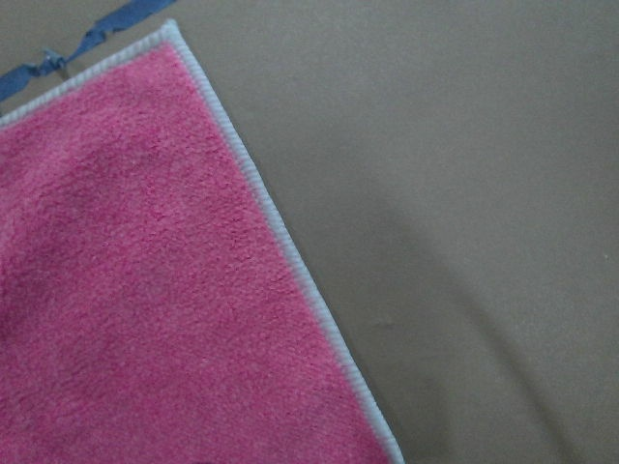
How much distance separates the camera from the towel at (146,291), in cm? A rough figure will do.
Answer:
18
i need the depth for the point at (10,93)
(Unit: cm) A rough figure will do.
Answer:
20
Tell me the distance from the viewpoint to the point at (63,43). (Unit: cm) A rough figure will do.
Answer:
20
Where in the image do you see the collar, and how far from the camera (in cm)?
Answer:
Not in frame
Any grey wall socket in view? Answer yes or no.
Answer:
No
